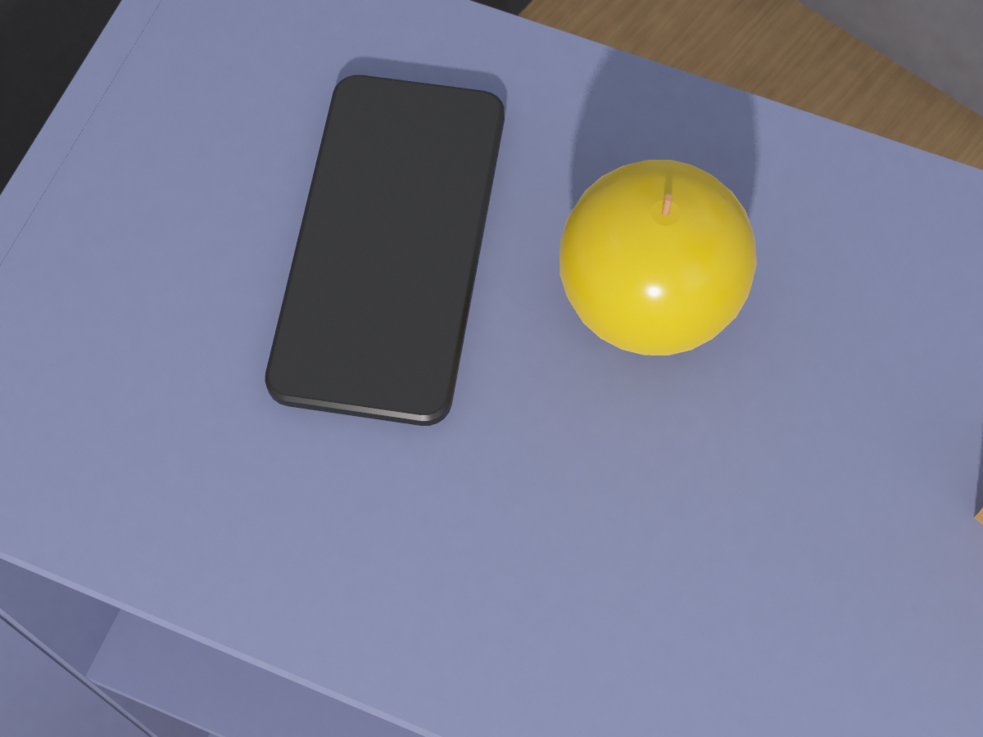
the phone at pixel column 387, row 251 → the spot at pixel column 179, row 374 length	3.5 inches
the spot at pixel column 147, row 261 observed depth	22.3 inches
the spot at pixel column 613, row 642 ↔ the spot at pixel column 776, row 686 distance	2.2 inches
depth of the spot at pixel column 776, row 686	19.7 inches
